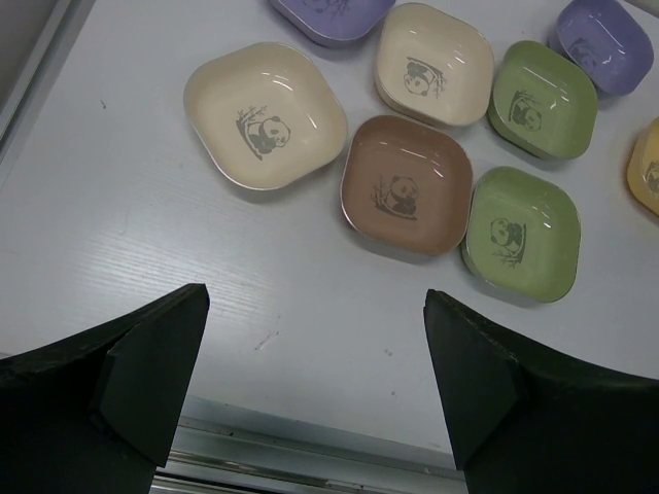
Prompt: Compared with the green plate at (520, 246), is the purple plate at (335, 23) further right or left in the photo?
Response: left

Prompt: Should the purple plate at (335, 23) go down or up in the frame in order to reach the green plate at (520, 246)?
Response: down

